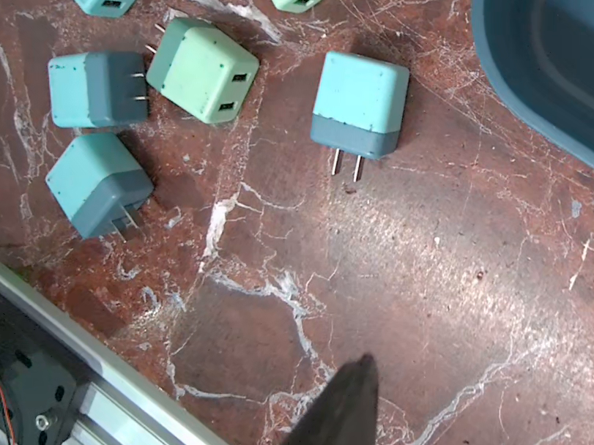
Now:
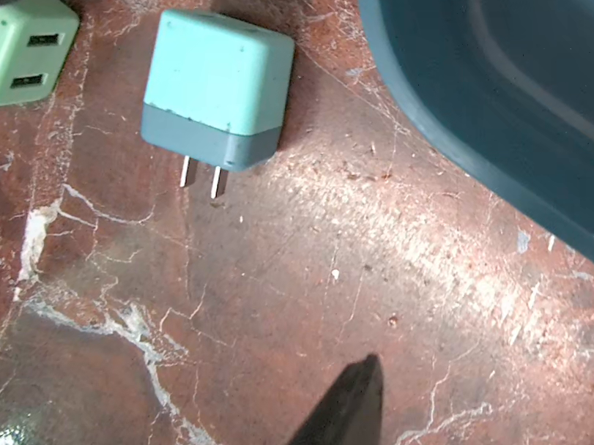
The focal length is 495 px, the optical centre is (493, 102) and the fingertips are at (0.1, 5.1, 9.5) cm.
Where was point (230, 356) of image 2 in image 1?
[357, 309]
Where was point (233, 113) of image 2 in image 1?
[373, 117]
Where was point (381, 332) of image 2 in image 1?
[472, 283]
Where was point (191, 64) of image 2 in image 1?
[346, 85]
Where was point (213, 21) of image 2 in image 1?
[361, 56]
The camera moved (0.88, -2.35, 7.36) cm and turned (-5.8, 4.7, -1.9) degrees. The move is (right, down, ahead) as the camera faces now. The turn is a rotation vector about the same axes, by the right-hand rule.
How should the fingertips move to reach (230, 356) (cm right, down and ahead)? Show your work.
Same point in image 1: (357, 309)
Lens distortion: small
Corrected for the turn = (357, 309) rotated by (5.8, -4.7, 1.9) degrees = (312, 252)
Shift in y = 252 - 356 = -104 px
Pixels from centre = 252 - 102 = 150 px
Depth = (focal length * move down - pixels from centre * move ahead) / shift = (495 * (-2.35) - 150 * 7.36) / (-104) = (-1163.25 - 1104) / (-104) = -2267.25 / (-104) = 21.8 cm
Right of the camera ≈ -11.6 cm
Down from the camera ≈ 10.4 cm
From the fingertips = (right, down, depth) - fingertips = (-11.6, 10.4, 21.8) - (0.1, 5.1, 9.5) = (-11.7, 5.3, 12.3) cm
Would closing now pinch that exact spot? no
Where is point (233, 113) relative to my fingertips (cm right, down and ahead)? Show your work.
Same point in image 1: (373, 117)
Lens distortion: small
Corrected for the turn = (373, 117) rotated by (5.8, -4.7, 1.9) degrees = (329, 62)
Shift in x = 329 - 233 = 96 px
Pixels from centre = 329 - 493 = -164 px
Depth = (focal length * move right - pixels from centre * move ahead) / shift = (495 * 0.88 - (-164) * 7.36) / 96 = (435.6 - (-1207.04)) / 96 = 1642.64 / 96 = 17.1 cm
Right of the camera = (x - centre x) * depth / focal length = (233 - 493) * 17.1 / 495 = -9.0 cm
Down from the camera = (y - centre y) * depth / focal length = (113 - 102) * 17.1 / 495 = 0.4 cm
From the fingertips = (right, down, depth) - fingertips = (-9.0, 0.4, 17.1) - (0.1, 5.1, 9.5) = (-9.1, -4.7, 7.6) cm
Would closing now pinch that exact spot? no
